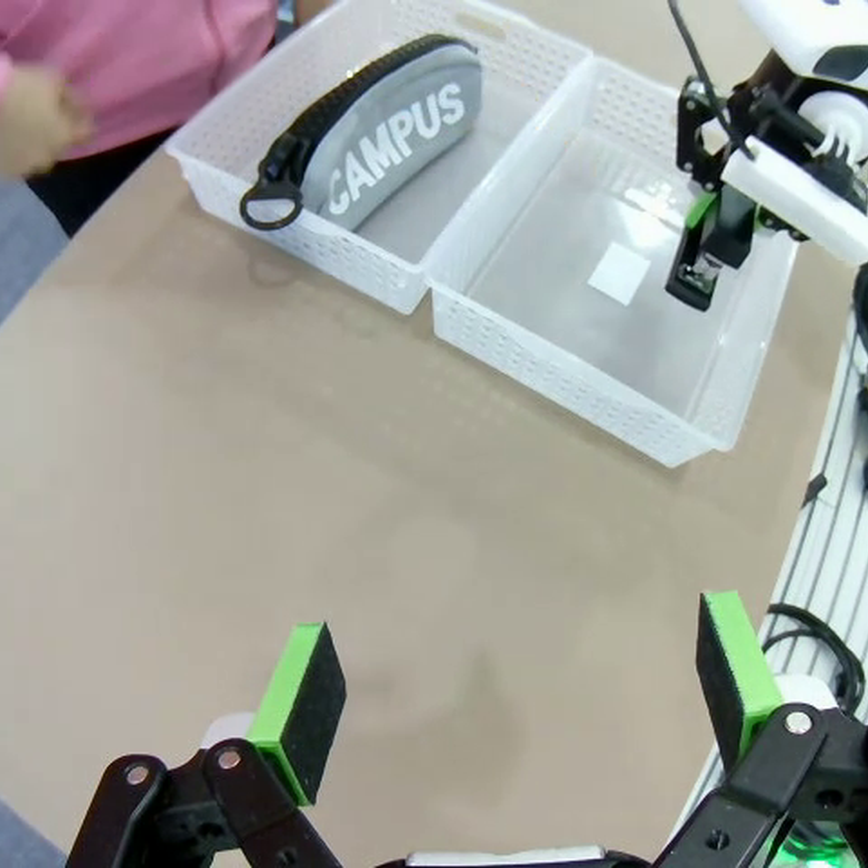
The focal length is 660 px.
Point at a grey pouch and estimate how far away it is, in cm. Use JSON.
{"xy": [373, 131], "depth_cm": 44.2}
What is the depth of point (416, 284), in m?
0.406
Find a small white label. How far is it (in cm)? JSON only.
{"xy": [622, 270], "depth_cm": 49.0}
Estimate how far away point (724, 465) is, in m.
0.446
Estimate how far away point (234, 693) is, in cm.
36.2
